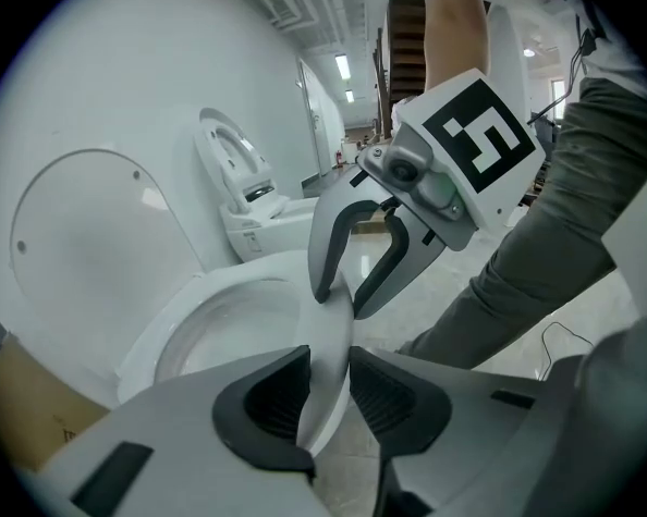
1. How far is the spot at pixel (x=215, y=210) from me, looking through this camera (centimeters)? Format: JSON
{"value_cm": 76.2}
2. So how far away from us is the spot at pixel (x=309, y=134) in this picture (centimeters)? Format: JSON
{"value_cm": 211.6}
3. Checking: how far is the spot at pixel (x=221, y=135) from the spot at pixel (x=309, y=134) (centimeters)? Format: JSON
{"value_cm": 192.6}
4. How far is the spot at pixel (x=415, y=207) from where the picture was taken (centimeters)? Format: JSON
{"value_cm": 11.1}
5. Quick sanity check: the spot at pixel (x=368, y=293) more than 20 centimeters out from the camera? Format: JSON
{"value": false}
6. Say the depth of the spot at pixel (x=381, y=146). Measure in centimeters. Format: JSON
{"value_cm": 10.5}
